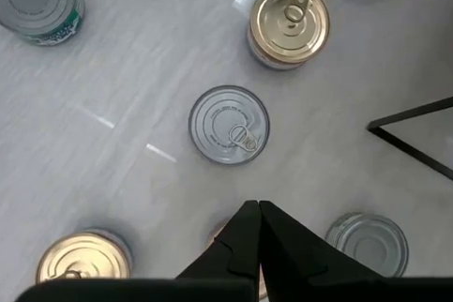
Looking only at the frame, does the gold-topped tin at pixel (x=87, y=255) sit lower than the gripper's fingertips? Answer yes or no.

Yes

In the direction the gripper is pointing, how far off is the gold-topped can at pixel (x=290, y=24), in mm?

254 mm

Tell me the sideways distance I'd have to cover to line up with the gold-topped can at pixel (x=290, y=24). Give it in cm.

5.6 cm right

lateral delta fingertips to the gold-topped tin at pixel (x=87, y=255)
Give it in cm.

14.4 cm left

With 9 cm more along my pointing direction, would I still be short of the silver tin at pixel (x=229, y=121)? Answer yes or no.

Yes

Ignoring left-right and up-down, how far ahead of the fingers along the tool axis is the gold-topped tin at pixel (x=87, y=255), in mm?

146 mm

